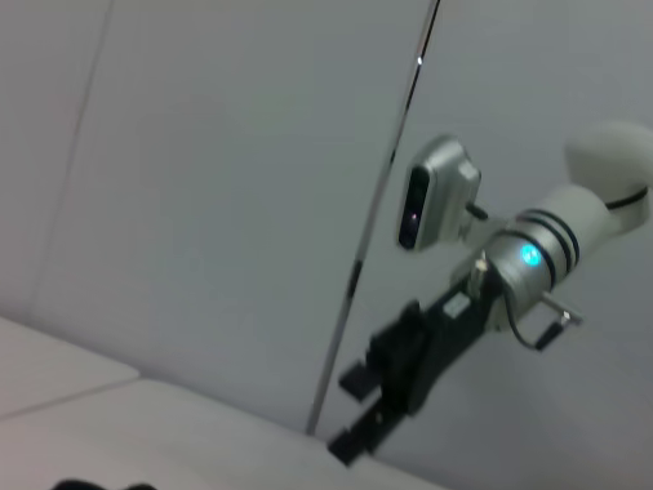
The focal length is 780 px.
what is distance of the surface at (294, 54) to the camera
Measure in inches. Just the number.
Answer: 33.4
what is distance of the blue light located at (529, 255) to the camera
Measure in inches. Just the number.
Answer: 22.4
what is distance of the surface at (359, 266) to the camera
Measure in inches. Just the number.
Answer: 32.8
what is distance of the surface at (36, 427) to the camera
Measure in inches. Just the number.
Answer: 25.0
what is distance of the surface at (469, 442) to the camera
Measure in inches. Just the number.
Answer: 31.7
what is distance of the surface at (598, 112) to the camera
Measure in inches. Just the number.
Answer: 31.0
